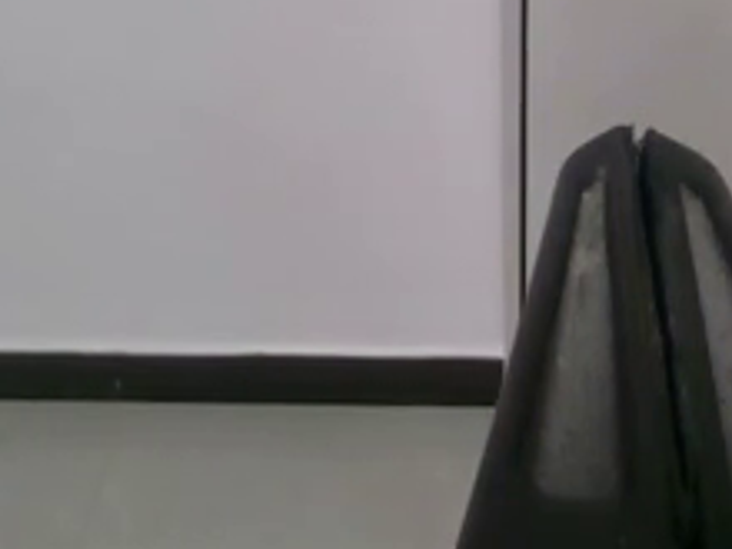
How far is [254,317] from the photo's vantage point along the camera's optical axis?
3.025 feet

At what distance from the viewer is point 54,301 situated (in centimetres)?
93.2

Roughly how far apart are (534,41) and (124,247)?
530 mm

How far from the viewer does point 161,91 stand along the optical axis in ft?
2.505

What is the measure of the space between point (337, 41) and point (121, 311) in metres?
0.332

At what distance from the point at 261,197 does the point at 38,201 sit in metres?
0.165

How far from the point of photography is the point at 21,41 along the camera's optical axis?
2.451 feet

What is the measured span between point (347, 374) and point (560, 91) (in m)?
0.552

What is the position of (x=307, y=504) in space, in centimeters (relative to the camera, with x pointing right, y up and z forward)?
(-4.3, -18.6, 92.2)

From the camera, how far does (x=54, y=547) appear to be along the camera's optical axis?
920 mm

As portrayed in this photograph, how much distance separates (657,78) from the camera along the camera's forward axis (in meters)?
0.421

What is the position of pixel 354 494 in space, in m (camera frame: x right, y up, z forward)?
(-0.006, -0.179, 0.922)

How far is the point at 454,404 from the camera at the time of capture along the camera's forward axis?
96.5cm

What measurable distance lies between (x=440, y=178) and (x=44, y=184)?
288mm

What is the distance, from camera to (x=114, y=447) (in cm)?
97.6

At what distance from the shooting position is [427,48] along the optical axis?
0.710m

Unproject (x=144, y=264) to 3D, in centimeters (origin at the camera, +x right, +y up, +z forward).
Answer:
(-16.7, 0.9, 88.9)
